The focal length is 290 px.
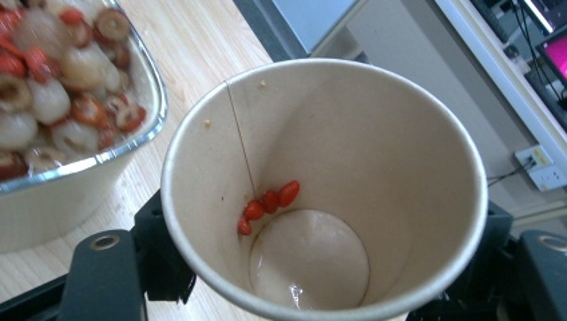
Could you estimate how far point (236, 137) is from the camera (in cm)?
9.8

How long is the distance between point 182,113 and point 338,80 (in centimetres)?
26.9

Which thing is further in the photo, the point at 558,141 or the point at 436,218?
the point at 558,141

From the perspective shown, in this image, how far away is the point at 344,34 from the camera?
1.51 metres

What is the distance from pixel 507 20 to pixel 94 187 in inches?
73.77

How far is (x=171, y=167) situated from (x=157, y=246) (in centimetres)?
2.0

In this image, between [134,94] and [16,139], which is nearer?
[16,139]

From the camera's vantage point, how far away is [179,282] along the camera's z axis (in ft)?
0.25

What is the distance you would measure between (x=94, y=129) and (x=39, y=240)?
0.11 meters

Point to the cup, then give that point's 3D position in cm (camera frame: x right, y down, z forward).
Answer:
[324, 183], at (2.0, 1.1, 13.8)

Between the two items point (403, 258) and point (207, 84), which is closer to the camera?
point (403, 258)

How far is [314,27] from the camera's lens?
4.885ft

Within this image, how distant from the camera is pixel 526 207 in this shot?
113.9 centimetres

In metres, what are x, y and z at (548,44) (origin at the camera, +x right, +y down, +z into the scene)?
(1.134, -0.492, 1.233)

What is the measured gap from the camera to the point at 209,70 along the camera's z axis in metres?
0.38

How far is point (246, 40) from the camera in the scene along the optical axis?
17.93 inches

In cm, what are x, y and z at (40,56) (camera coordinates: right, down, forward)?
(-10.4, -4.4, 12.3)

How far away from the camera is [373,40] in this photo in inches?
52.55
